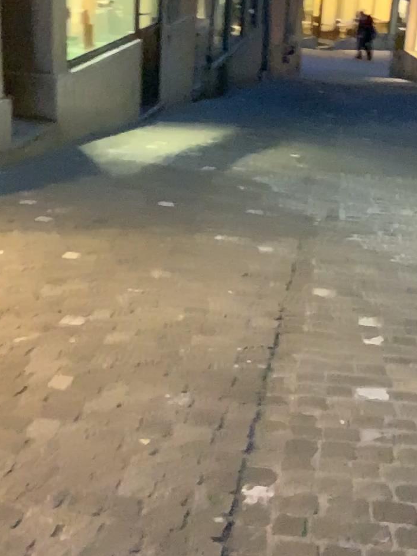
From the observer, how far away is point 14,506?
238cm

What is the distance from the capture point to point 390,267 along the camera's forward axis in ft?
15.4

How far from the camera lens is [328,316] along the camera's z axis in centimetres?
395

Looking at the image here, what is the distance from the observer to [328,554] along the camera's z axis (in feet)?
7.56

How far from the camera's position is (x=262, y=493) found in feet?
8.42

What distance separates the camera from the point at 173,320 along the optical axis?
375 cm

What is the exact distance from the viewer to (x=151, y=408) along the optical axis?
9.78ft

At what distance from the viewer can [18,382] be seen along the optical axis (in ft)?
10.1

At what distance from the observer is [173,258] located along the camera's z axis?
4.56 m
